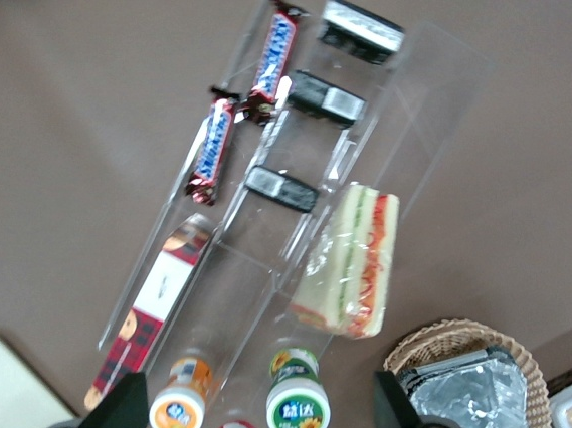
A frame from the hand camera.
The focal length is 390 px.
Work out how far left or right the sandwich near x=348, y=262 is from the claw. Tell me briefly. 0.058 m right, roughly.
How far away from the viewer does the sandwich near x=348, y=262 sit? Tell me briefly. 0.316 m.
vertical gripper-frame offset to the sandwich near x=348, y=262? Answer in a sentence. Shift 0.015 m up to line up.
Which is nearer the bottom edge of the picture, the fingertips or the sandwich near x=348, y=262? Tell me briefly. The fingertips are closer to the bottom edge than the sandwich near x=348, y=262.
